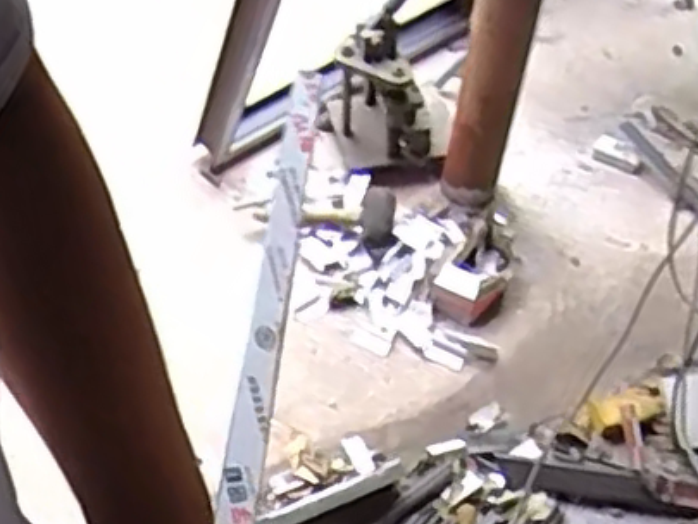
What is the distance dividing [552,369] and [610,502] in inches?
9.82

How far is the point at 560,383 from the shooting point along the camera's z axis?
5.670 feet

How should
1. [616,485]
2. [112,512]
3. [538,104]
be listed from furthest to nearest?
[538,104], [616,485], [112,512]

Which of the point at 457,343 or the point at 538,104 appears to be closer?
the point at 457,343

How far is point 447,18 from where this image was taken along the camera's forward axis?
2306mm

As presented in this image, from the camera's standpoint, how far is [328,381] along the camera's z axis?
1.667 meters

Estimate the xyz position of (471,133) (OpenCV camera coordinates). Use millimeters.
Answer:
(219, -227, 1842)

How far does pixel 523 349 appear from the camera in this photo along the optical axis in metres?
1.752

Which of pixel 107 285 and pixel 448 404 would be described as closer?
pixel 107 285

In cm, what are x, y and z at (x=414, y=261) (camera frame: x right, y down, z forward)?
(11.9, 0.1, 184.8)

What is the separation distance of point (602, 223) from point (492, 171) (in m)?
0.253

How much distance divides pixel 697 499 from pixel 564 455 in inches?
8.73

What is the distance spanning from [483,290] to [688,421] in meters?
0.415

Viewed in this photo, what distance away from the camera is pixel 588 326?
1801 millimetres

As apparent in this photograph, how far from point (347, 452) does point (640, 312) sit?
613 millimetres

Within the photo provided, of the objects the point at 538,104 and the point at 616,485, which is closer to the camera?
the point at 616,485

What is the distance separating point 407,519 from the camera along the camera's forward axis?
1.538 m

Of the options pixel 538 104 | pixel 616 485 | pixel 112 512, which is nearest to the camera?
pixel 112 512

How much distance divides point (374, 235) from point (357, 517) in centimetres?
58.3

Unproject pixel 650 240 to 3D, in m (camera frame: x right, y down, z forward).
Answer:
(0.573, -0.038, 1.949)

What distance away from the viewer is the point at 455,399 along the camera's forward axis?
1.673 metres

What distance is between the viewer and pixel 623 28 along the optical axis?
247.4 cm

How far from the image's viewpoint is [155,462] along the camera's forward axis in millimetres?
464
